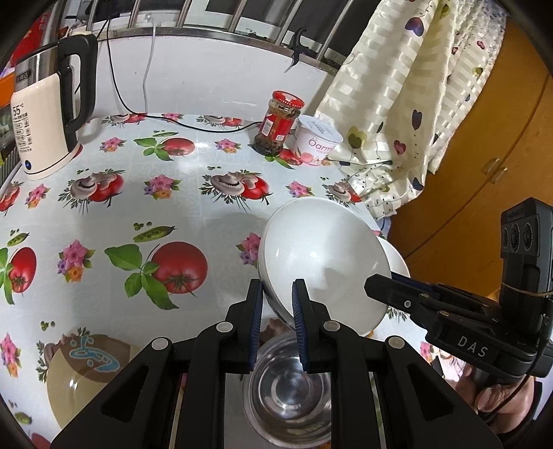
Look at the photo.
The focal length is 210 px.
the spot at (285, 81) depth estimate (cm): 52.4
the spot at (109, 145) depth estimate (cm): 29.1
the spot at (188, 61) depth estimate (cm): 39.1
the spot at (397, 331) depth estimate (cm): 27.5
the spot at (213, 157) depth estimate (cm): 36.7
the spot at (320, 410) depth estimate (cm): 17.2
